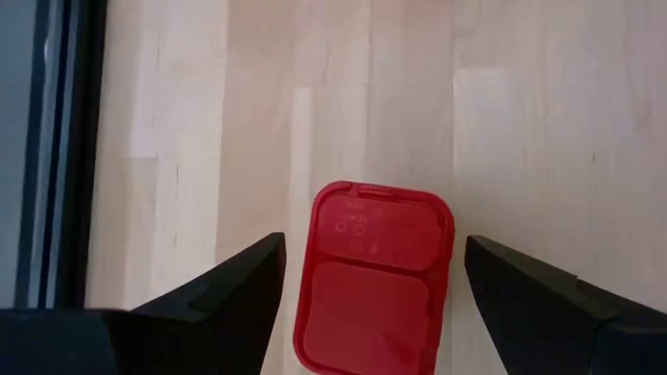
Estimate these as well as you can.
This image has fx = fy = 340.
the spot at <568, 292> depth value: 6.7 centimetres.
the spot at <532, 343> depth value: 7.4 centimetres.
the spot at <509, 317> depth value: 8.2 centimetres.
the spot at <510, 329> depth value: 8.2 centimetres.
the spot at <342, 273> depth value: 11.4 centimetres.
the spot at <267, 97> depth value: 21.7 centimetres.
